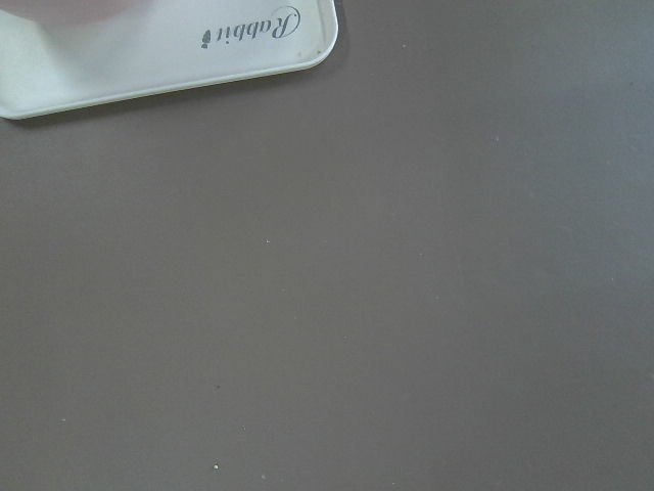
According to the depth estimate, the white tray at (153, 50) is 40.1 centimeters from the camera.
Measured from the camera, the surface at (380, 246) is 38.9 centimeters away.
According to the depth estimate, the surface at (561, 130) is 40.0 centimeters from the camera.
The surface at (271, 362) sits 37.9 centimeters from the camera.
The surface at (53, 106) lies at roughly 39.4 centimeters from the camera.
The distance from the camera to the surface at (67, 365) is 37.8 centimeters.
